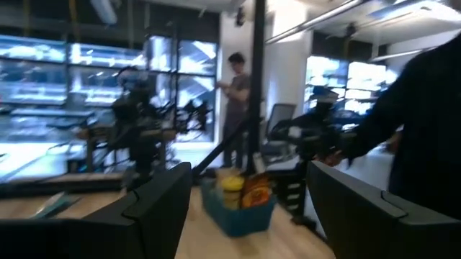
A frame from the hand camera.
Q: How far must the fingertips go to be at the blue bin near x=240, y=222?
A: 408 mm
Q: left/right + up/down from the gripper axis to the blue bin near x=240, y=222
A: 7 mm right / 285 mm down
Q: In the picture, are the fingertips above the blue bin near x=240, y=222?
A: yes
